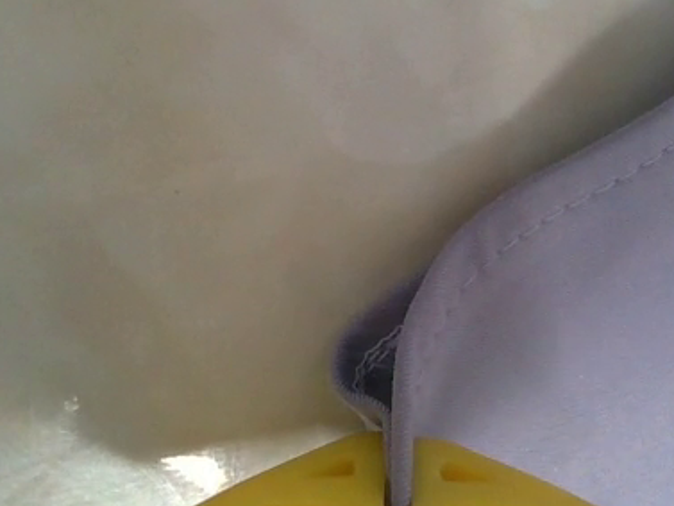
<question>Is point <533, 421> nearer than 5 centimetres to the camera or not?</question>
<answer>No</answer>
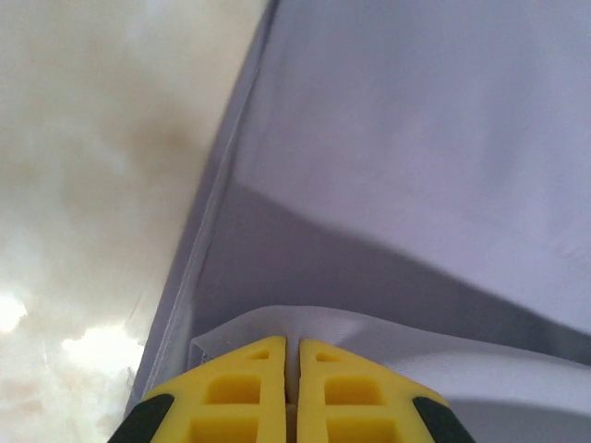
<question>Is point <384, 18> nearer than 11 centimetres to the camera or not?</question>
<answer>No</answer>
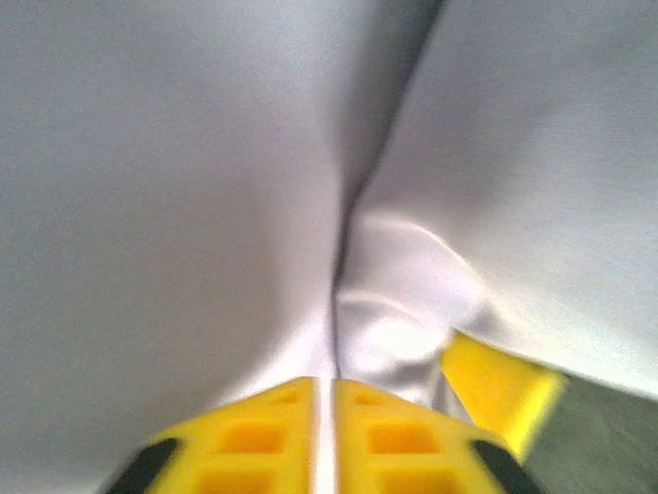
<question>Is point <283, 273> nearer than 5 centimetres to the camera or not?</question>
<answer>No</answer>
